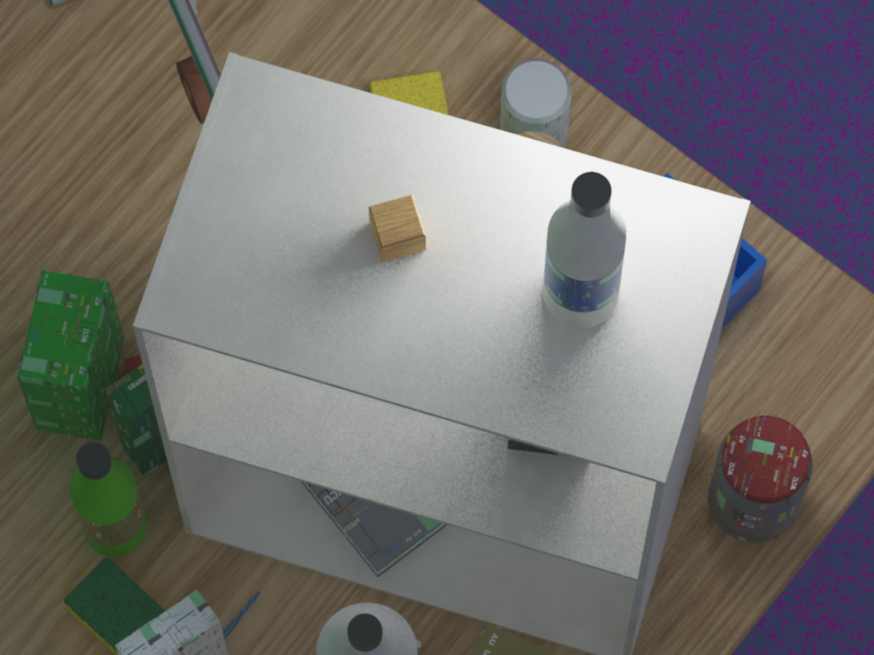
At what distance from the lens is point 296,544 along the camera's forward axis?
11.529 ft

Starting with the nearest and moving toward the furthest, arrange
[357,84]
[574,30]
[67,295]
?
[67,295] < [357,84] < [574,30]

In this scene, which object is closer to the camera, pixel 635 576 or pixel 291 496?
pixel 635 576

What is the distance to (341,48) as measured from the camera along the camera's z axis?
12.070 feet

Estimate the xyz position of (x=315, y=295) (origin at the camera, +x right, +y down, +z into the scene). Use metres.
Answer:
(-0.096, -0.025, 2.937)

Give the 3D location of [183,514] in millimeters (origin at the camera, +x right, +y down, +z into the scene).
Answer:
(-234, 174, 3459)

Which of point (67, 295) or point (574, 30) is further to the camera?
point (574, 30)

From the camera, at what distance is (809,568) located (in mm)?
4272

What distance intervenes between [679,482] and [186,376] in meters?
0.467

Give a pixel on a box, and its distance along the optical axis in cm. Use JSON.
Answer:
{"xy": [71, 354], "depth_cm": 340.3}

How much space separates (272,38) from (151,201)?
20.6 centimetres

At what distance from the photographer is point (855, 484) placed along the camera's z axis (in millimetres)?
3538

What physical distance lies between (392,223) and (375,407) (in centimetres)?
35.0

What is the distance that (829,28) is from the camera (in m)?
4.481

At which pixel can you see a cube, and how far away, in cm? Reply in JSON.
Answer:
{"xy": [397, 228], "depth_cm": 291.6}

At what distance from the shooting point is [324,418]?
322.9 centimetres

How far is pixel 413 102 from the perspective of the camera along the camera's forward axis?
3.626 m

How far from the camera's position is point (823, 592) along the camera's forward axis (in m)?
4.264

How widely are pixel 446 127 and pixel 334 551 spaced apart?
65.6cm
